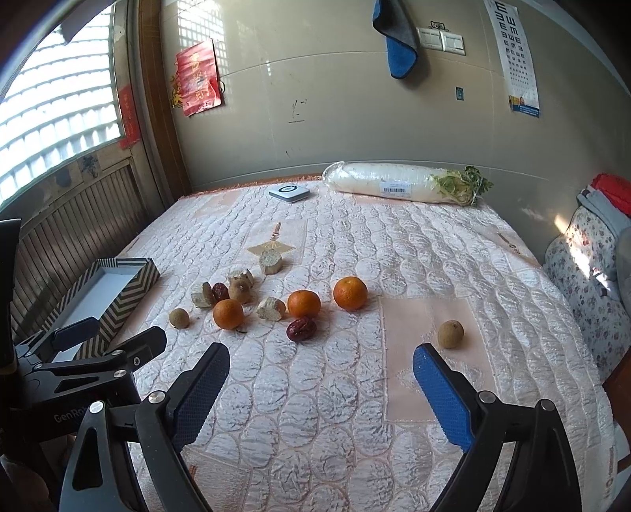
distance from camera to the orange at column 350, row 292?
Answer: 23.0 cm
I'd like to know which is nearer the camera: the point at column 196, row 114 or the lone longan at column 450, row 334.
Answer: the lone longan at column 450, row 334
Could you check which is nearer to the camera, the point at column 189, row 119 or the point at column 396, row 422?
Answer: the point at column 396, row 422
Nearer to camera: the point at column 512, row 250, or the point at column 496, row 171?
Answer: the point at column 512, row 250
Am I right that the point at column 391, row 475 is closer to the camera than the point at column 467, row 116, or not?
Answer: yes
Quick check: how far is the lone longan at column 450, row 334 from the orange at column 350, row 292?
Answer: 10.2 cm
